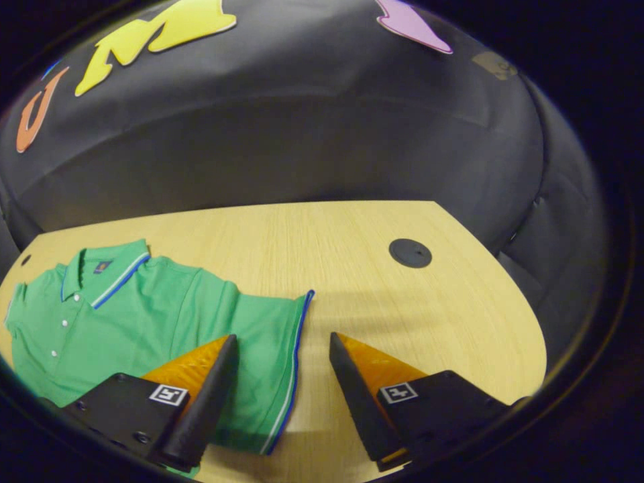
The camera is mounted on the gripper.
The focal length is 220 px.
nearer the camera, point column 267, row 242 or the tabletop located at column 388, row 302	the tabletop located at column 388, row 302
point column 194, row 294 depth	16 cm
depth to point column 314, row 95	22 cm
